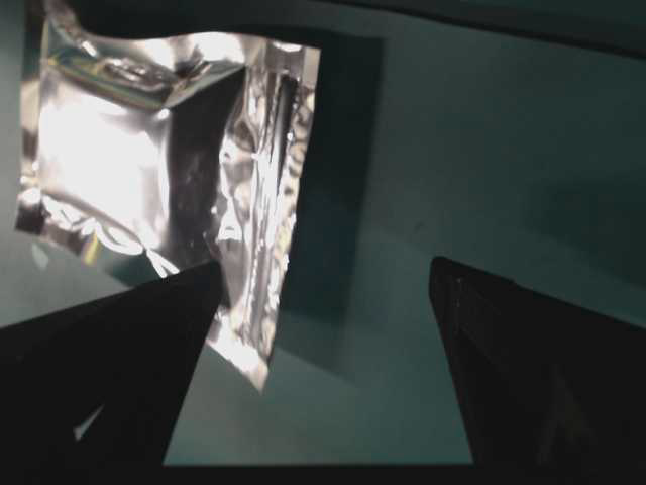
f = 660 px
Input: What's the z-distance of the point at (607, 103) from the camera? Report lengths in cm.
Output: approximately 16.4 cm
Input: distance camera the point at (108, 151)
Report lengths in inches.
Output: approximately 10.7 in
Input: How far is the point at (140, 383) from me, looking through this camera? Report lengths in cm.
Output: approximately 12.8 cm
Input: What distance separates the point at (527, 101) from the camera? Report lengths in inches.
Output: approximately 6.9 in
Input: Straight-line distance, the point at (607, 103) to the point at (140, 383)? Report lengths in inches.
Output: approximately 5.1 in
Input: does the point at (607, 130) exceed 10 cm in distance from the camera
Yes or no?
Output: yes
